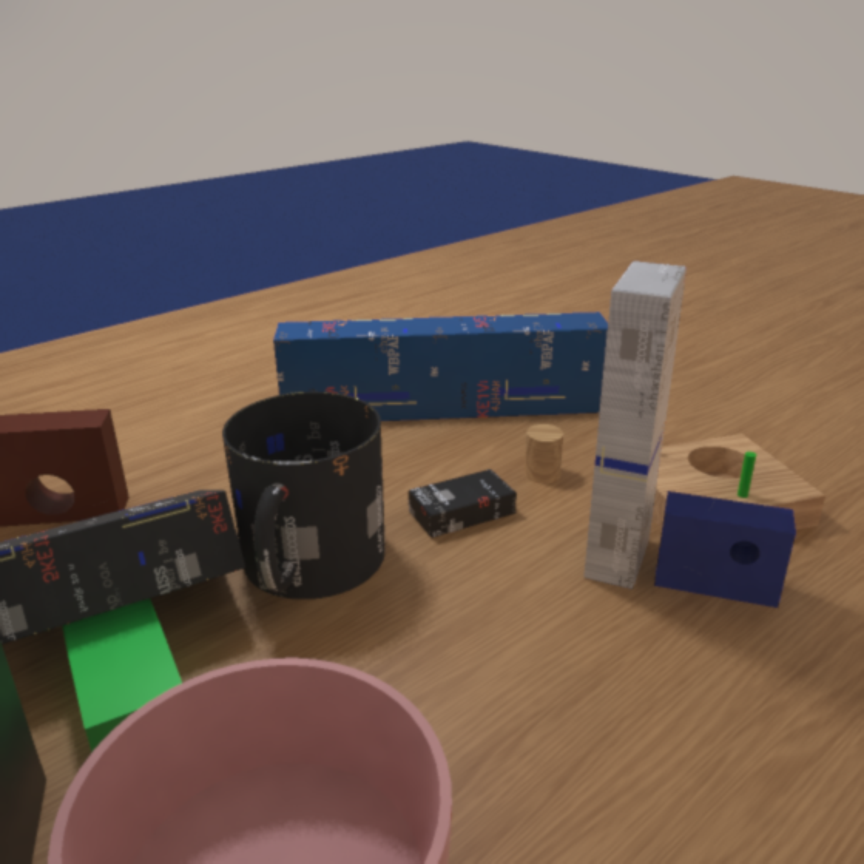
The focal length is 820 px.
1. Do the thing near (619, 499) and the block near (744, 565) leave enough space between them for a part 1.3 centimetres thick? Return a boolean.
false
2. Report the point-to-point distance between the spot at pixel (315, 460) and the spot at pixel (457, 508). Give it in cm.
roughly 11.8 centimetres
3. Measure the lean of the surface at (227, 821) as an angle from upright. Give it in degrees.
roughly 90 degrees
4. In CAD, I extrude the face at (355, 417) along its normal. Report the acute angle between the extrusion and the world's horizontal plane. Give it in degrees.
roughly 0 degrees
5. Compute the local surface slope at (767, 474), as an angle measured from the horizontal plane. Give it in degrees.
roughly 0 degrees
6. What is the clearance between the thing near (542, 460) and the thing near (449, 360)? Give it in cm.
roughly 7.6 centimetres
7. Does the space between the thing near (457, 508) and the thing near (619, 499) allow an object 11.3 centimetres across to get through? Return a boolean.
false
